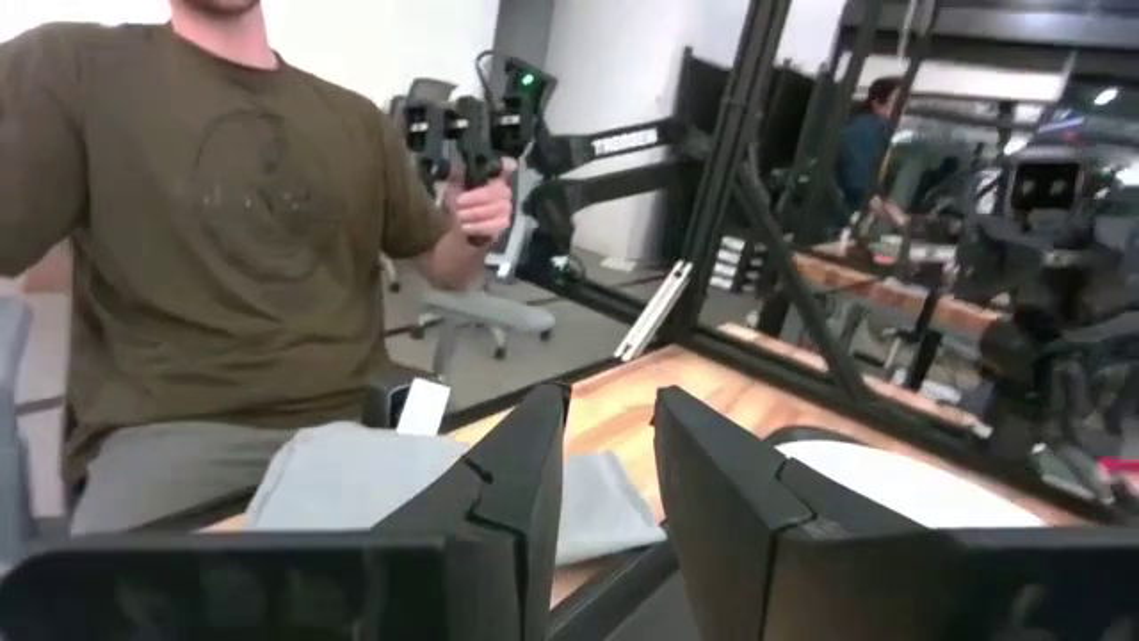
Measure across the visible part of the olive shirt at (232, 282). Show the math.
True size ≈ 41.7 cm
Edge pixels: (178, 38), (264, 426)
Apparent size = sqrt((264 - 178)^2 + (426 - 38)^2) = 397 px
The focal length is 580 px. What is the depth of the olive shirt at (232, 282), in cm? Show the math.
Distance from the camera = focal length * true size / apparent size = 580 * 41.7 / 397 = 60.9 cm
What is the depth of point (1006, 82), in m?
3.81
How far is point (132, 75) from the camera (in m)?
0.56
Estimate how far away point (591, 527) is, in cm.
35.5
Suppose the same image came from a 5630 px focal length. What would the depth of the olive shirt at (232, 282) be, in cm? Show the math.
Distance from the camera = focal length * true size / apparent size = 5630 * 41.7 / 397 = 591.4 cm
